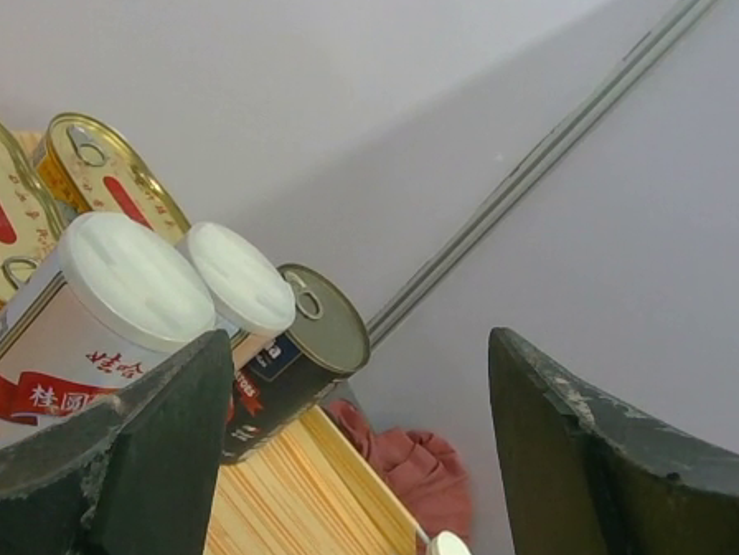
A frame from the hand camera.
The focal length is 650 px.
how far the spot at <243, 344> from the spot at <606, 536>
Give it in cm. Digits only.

23.6

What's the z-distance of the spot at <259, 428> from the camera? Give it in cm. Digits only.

36.8

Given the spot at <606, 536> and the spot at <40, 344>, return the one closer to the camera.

spot at <606, 536>

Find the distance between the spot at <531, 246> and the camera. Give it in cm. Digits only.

99.3

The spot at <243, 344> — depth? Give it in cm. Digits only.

29.7

